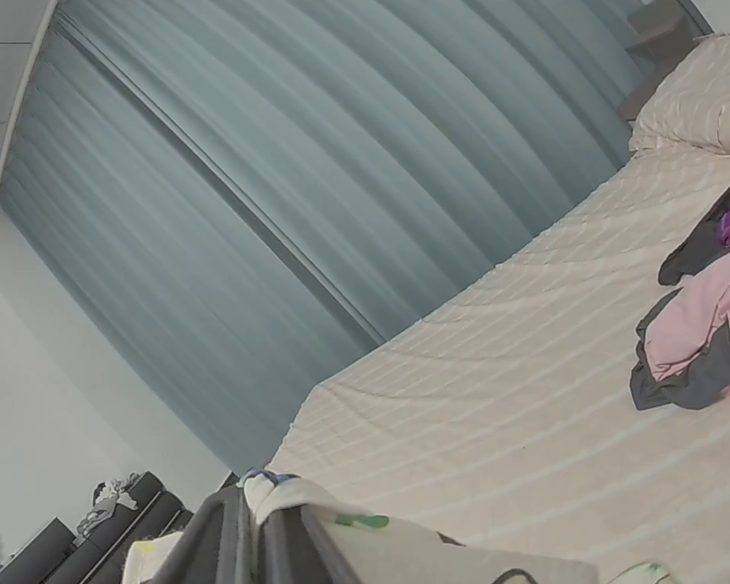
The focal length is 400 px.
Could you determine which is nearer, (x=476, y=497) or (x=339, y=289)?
(x=476, y=497)

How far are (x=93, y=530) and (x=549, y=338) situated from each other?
2.390 m

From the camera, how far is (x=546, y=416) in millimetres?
660

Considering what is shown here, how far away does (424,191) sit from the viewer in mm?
1598

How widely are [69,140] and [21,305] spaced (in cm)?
120.5

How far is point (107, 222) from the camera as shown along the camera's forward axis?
198.8 centimetres

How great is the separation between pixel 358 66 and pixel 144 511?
263.5 centimetres

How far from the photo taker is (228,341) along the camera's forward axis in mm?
2119

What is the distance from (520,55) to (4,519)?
3.482 metres

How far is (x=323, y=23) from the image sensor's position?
1389 mm

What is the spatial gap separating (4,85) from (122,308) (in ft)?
5.499

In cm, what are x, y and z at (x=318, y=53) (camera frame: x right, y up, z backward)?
(-14.0, 95.0, -144.3)

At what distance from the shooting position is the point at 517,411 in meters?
0.725

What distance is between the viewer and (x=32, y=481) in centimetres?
175.1

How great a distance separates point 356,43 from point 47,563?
2903 mm

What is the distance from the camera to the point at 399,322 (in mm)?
1848

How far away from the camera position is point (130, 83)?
63.27 inches

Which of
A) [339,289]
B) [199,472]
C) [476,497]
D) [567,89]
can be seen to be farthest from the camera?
[199,472]

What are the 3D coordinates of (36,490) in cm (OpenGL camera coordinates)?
(-197.1, -131.0, -174.4)

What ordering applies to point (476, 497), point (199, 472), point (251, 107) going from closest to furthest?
point (476, 497), point (251, 107), point (199, 472)

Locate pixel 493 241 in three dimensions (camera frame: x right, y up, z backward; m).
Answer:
(0.520, 0.198, -1.618)

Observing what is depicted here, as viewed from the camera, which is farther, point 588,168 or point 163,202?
point 163,202

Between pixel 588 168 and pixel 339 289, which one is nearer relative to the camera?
pixel 588 168
